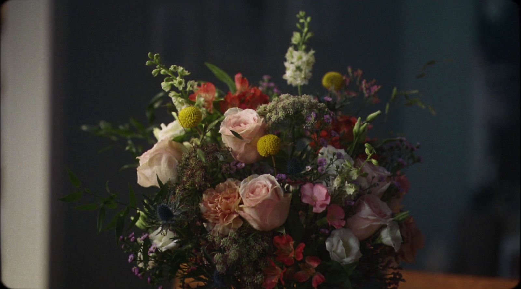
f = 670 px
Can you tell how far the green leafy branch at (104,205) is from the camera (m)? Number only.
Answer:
0.715
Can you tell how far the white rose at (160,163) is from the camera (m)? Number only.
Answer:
0.732
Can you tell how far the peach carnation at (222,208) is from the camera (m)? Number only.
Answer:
0.691
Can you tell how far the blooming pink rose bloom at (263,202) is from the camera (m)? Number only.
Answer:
0.672
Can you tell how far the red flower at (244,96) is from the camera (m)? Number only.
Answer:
0.779
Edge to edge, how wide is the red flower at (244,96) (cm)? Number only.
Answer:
5.5
